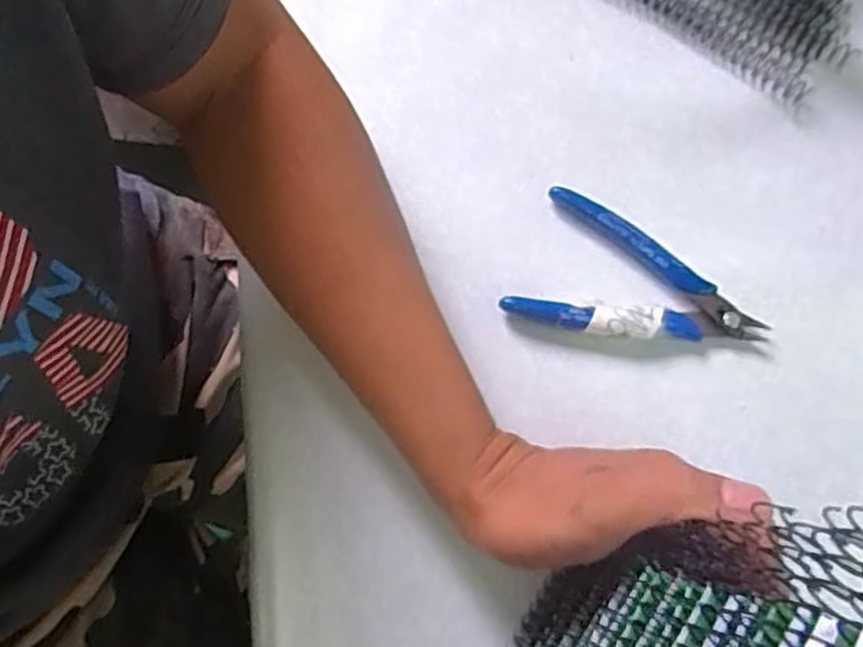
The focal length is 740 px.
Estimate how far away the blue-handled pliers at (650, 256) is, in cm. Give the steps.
Opposite edges: (500, 300), (768, 333)
True span across the line of sight ≈ 13.1 cm
Apparent span = √((768 − 500)² + (333 − 300)²) = 270 px
Depth = focal length × true span ÷ apparent span = 740 × 13.1 ÷ 270 = 35.9 cm
